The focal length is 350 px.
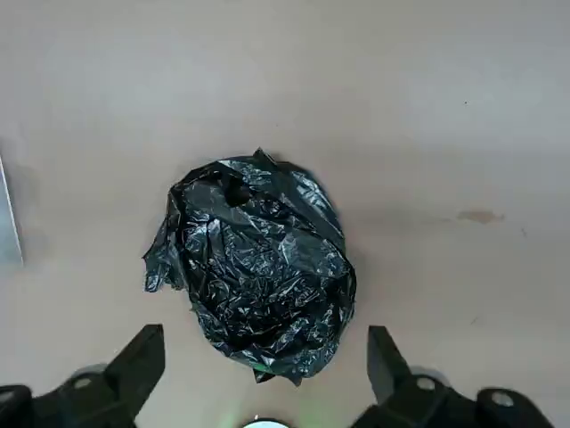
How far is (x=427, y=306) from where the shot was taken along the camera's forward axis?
64.4 cm

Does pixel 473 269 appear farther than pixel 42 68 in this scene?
Yes

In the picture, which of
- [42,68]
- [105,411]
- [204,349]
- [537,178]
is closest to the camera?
[105,411]

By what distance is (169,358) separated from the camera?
672 millimetres

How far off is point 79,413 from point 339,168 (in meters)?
0.52

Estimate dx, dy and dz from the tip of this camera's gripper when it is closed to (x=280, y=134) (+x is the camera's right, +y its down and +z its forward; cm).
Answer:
(-0.1, -18.6, 39.7)

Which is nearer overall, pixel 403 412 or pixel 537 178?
pixel 403 412

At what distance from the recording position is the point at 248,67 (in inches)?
20.69

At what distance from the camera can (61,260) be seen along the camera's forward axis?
0.61 m

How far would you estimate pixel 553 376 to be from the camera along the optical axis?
69.1 cm

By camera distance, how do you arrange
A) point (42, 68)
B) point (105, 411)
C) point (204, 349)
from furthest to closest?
1. point (204, 349)
2. point (42, 68)
3. point (105, 411)

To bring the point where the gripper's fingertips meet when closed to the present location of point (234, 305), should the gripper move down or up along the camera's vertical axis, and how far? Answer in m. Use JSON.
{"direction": "down", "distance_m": 0.106}

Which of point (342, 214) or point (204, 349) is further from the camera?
point (204, 349)

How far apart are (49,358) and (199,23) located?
673mm

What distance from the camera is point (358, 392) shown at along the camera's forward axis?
69.9 centimetres

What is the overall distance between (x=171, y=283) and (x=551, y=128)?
69.1cm

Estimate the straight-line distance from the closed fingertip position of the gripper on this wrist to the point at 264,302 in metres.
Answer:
0.48

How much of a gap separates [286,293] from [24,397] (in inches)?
21.24

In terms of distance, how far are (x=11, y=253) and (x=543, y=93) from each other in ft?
3.06

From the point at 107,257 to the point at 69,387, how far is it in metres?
0.58

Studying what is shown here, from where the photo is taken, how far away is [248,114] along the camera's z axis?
1.786 ft

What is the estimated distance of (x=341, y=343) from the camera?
0.67m

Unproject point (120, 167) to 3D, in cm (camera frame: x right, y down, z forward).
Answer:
(-27.3, -8.5, 56.6)

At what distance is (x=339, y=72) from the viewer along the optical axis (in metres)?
0.53

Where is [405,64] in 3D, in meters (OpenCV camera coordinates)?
(0.182, -0.236, 0.526)

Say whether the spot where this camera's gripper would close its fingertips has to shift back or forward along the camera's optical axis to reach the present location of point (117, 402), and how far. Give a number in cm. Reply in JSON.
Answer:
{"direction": "back", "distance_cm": 7.3}

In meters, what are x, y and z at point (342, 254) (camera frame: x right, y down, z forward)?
(0.086, 0.055, 0.530)
